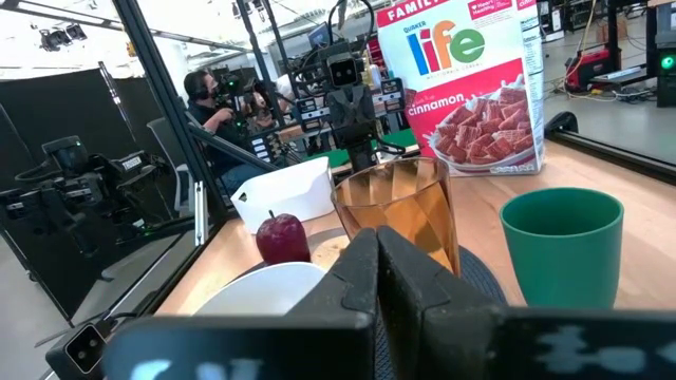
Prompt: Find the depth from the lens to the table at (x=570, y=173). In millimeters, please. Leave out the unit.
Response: 518

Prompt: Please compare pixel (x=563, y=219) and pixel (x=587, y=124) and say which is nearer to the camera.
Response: pixel (x=563, y=219)

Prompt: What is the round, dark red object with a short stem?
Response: An apple

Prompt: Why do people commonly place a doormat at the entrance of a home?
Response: A doormat allows people to wipe dirt and moisture from their shoes before entering.

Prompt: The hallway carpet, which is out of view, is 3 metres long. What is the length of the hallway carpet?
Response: The hallway carpet is 3 metres long.

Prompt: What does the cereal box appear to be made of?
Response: Cardboard

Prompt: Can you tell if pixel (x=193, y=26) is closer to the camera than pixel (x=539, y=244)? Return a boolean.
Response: false

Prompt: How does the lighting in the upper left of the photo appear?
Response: The upper left is very bright and looks overexposed.

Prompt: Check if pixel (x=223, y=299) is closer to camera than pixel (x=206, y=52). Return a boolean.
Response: true

